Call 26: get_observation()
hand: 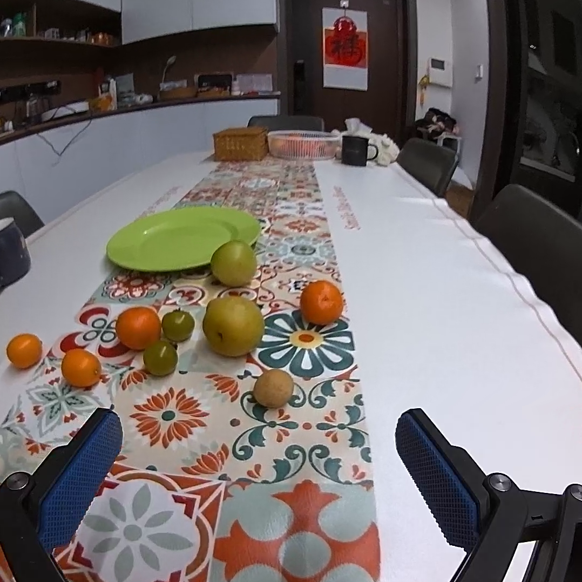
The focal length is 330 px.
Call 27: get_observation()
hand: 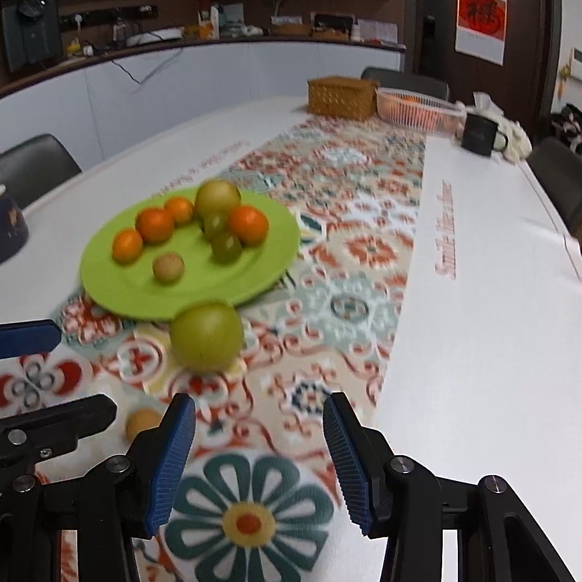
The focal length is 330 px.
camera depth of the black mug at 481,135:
56.5cm
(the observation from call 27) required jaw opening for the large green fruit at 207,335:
4.8cm
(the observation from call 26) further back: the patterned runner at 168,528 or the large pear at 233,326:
The large pear
